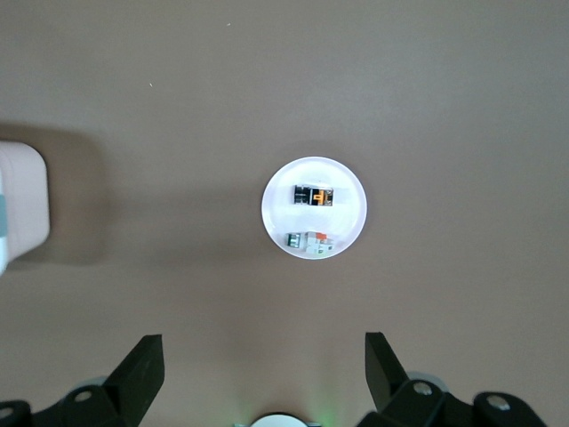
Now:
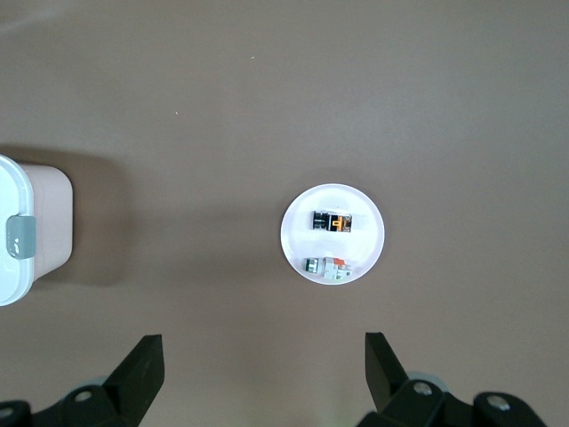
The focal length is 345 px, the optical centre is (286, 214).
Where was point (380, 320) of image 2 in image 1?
[363, 294]
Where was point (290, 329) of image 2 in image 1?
[274, 304]
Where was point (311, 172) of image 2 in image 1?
[292, 145]
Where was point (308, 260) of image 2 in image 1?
[290, 235]
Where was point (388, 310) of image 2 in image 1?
[371, 284]
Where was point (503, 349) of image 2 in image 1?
[483, 318]
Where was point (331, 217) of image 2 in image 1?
[312, 191]
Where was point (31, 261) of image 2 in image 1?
[4, 241]
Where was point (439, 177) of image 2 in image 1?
[422, 149]
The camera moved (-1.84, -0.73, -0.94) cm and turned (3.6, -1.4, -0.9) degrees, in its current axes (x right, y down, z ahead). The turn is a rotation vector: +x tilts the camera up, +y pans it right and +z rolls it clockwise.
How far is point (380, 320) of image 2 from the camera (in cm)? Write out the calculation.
Match in image 1: (363, 294)
Lens distortion: small
Corrected for the turn = (363, 294) rotated by (-3.6, 1.4, 0.9) degrees = (372, 319)
Disparity in x = 372 - 380 = -8 px, too small to triangulate
Depth by eye ≈ 65.2 cm
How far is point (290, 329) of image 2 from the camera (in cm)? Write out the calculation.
Match in image 1: (274, 304)
Lens distortion: small
Corrected for the turn = (274, 304) rotated by (-3.6, 1.4, 0.9) degrees = (281, 327)
Disparity in x = 281 - 290 = -9 px, too small to triangulate
Depth by eye ≈ 66.8 cm
